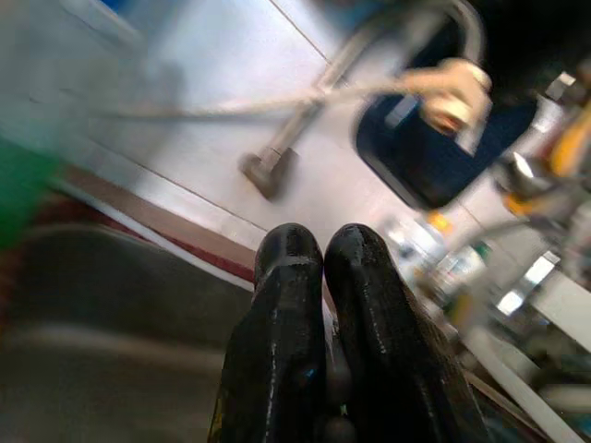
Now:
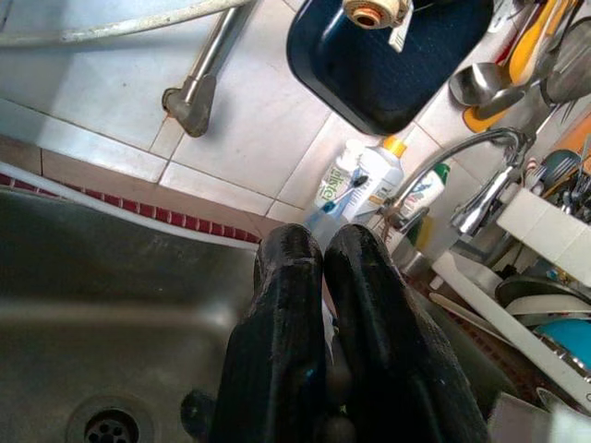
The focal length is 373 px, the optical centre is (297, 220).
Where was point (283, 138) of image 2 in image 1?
[337, 206]
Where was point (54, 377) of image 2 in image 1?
[114, 406]
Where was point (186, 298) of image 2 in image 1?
hidden
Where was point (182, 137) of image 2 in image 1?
[254, 198]
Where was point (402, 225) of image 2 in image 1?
[439, 299]
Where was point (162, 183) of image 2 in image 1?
[230, 236]
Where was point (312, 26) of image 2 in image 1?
[378, 114]
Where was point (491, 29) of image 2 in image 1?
[534, 125]
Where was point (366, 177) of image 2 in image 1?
[411, 250]
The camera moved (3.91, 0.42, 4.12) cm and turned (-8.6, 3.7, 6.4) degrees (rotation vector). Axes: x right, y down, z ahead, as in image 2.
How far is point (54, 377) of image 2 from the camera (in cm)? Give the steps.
Match in image 1: (114, 406)
Lens distortion: small
Corrected for the turn = (114, 406) rotated by (8.6, -3.7, -6.4) degrees = (115, 365)
Parallax in x = 115 − 54 = 61 px
Pixels from centre = 115 − 297 = -182 px
Depth = (focal length × move right − pixels from centre × move ahead) ÷ parallax = (373 × 3.91 − (-182) × 4.12) ÷ 61 = (1458.43 − (-749.84)) ÷ 61 = 2208.27 ÷ 61 = 36.2 cm
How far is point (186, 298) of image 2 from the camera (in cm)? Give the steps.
Match in image 1: hidden, so can't triangulate
Depth ≈ 50.4 cm
